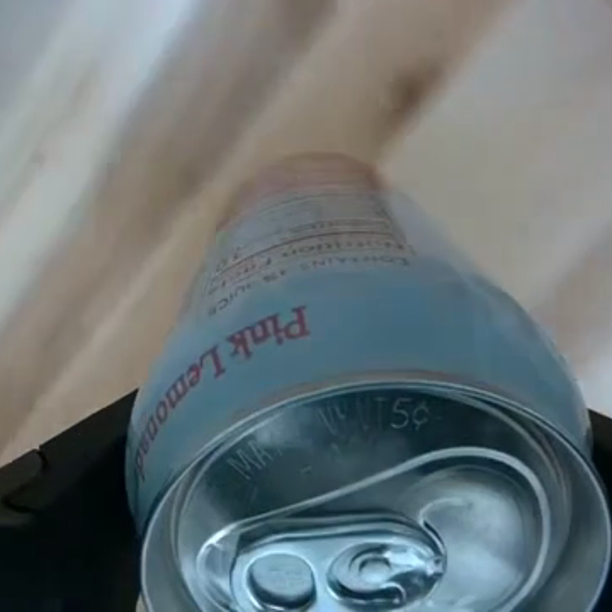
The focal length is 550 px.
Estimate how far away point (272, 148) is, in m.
0.19
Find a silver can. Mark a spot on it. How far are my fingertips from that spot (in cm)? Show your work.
Where the fingertips would meet: pixel (340, 407), depth ≈ 11.0 cm
Silver can: pixel (361, 475), depth ≈ 7.4 cm
Forward = object depth - fingertip depth = 7.4 - 11.0 = -3.6 cm
Right of the fingertips ≈ 0.0 cm
Down from the fingertips ≈ 0.3 cm
Distance = √(forward² + right² + down²) = √((-3.6)² + 0.0² + 0.3²) = 3.6 cm
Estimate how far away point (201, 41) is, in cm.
17.8
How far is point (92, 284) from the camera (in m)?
0.20
